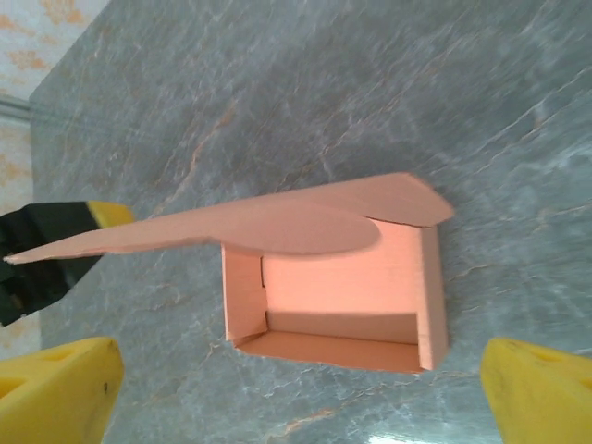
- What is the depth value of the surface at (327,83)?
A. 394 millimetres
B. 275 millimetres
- B. 275 millimetres
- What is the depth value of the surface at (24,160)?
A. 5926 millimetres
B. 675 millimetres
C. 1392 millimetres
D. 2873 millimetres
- B. 675 millimetres
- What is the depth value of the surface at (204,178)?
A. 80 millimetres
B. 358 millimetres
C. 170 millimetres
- B. 358 millimetres
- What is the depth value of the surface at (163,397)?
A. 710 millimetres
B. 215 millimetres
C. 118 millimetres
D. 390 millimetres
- D. 390 millimetres
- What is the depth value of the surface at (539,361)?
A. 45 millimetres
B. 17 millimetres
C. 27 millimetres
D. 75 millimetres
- D. 75 millimetres
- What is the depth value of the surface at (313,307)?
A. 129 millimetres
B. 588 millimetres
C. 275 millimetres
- C. 275 millimetres
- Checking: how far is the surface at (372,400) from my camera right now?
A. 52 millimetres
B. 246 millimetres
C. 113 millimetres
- B. 246 millimetres
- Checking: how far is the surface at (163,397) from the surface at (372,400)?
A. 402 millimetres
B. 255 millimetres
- B. 255 millimetres
